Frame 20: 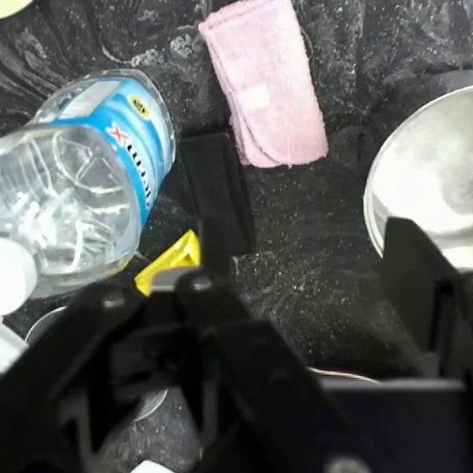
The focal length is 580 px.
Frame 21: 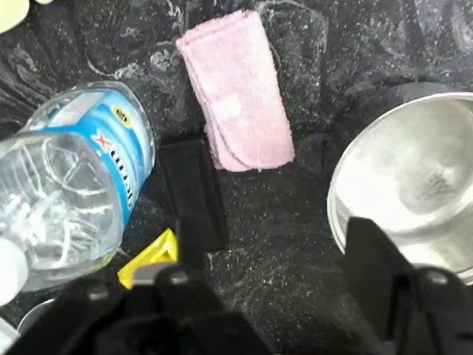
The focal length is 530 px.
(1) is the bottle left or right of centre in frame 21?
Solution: Left
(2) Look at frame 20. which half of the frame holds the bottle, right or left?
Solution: Left
